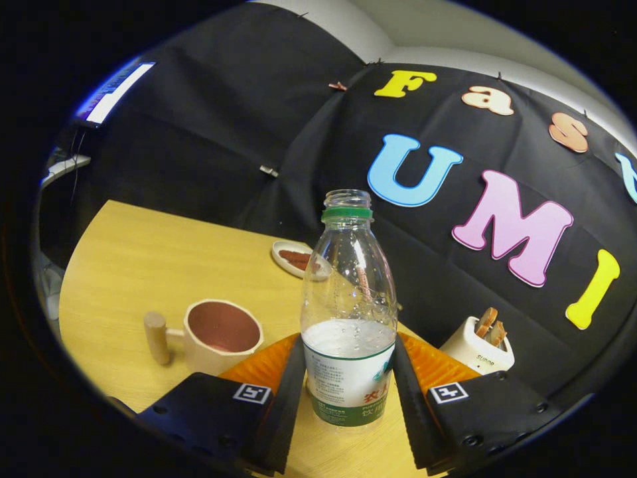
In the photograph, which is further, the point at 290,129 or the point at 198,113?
the point at 290,129

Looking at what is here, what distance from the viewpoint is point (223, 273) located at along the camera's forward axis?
18.99 inches

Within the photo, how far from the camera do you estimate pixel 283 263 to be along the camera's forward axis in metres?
0.599

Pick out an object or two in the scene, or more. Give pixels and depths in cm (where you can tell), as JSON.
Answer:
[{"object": "small white coaster-like dish", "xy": [294, 258], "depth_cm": 67.6}, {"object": "clear plastic bottle", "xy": [349, 299]}, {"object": "white toaster", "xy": [479, 350], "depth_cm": 21.1}, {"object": "beige cup", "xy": [223, 331], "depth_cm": 20.8}, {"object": "wooden table", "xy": [140, 265]}]

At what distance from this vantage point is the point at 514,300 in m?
0.402

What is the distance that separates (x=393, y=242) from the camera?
0.693m

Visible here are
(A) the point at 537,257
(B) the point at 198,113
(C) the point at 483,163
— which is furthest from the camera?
(B) the point at 198,113

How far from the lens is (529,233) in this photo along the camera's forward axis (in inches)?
15.94

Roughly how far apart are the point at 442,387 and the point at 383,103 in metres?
1.167

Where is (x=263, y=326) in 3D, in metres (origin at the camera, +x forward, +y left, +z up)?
(0.344, 0.102, -0.171)

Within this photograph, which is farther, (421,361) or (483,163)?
(483,163)

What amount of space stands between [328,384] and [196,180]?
1126 mm

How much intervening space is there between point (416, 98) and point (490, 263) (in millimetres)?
870

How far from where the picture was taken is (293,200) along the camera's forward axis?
1.054 m

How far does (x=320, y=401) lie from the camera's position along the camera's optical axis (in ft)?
0.354

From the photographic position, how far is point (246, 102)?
2.770 feet

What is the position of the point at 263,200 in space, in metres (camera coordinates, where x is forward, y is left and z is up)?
(1.145, 0.301, 0.237)

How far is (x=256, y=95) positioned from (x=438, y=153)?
92.4 cm
